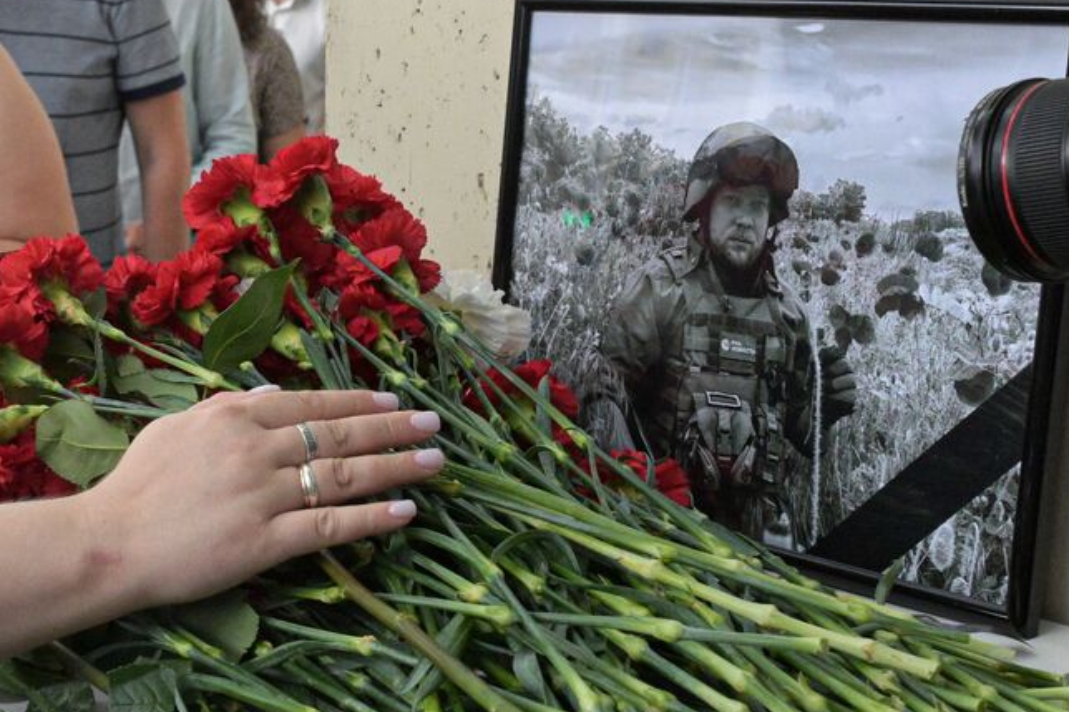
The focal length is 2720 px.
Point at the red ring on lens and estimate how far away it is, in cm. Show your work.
Pixel: (1005, 175)
Opposite edges: (1018, 95), (1034, 261)
Size in pixels = √((1034 − 1018)² + (261 − 95)²) = 167 px
Physical size ≈ 7.7 cm
Distance from the camera = focal length × physical size ÷ size in pixels = 2720 × 7.7 ÷ 167 = 125.4 cm
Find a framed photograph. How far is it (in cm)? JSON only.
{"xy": [795, 266], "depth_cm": 156.6}
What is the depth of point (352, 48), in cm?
201.8
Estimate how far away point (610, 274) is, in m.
1.691
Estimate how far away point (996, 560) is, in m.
1.495
